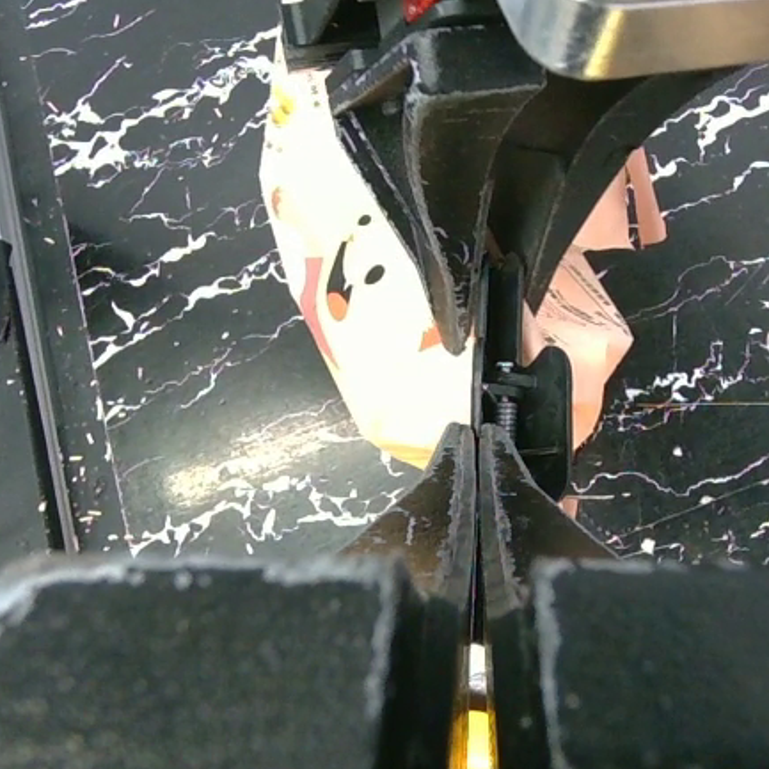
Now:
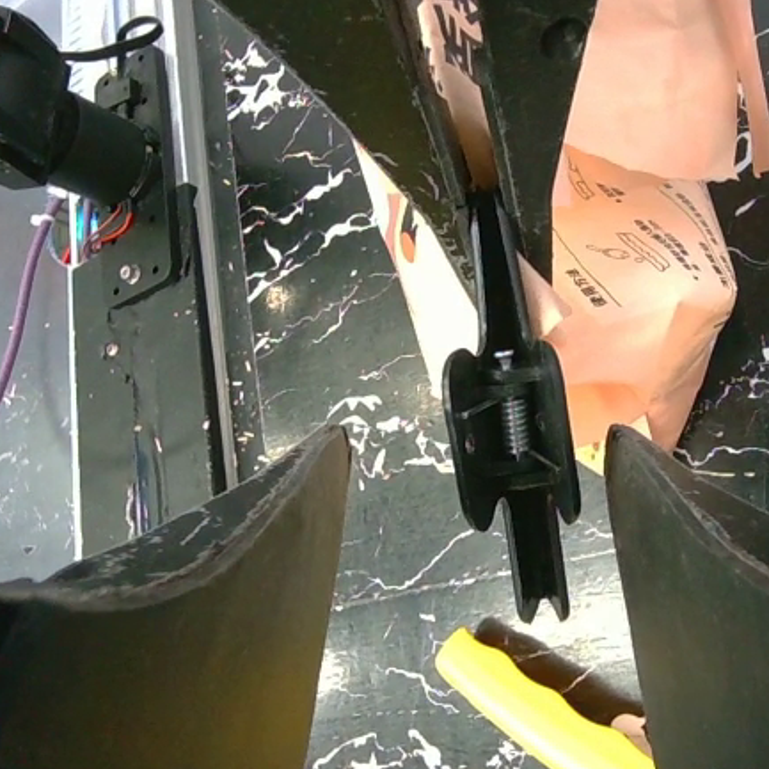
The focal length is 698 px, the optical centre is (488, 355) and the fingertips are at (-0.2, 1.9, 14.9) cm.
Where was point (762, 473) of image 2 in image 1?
[637, 492]
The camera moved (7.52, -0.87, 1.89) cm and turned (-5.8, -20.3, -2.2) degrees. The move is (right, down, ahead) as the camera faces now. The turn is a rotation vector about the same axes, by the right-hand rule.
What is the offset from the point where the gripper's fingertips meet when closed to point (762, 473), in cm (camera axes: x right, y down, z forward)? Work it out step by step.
Same point in image 1: (637, 492)
Lens distortion: small
Without the rotation = (637, 492) rotated by (5.8, 20.3, 2.2) degrees = (920, 446)
Disparity in x = 920 - 762 = 158 px
Pixels from centre = 920 - 488 = 432 px
Depth = (focal length * move right - pixels from centre * move ahead) / disparity = (698 * 7.52 - 432 * 1.89) / 158 = (5248.96 - 816.48) / 158 = 4432.48 / 158 = 28.1 cm
Right of the camera = (x - centre x) * depth / focal length = (762 - 488) * 28.1 / 698 = 11.0 cm
Down from the camera = (y - centre y) * depth / focal length = (473 - 355) * 28.1 / 698 = 4.8 cm
Offset = (right, down, depth) - fingertips = (11.0, 4.8, 28.1) - (-0.2, 1.9, 14.9) = (11.2, 2.9, 13.2) cm
Would the fingertips close on that exact spot? no
